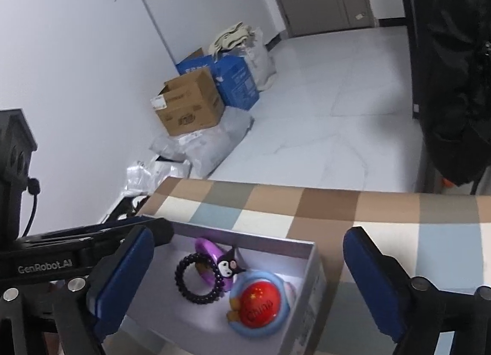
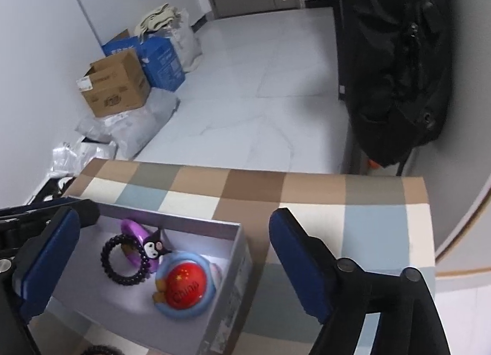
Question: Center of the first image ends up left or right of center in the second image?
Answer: left

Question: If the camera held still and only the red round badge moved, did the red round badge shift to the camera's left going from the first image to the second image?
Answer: yes

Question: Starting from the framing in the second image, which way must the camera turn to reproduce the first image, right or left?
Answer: left

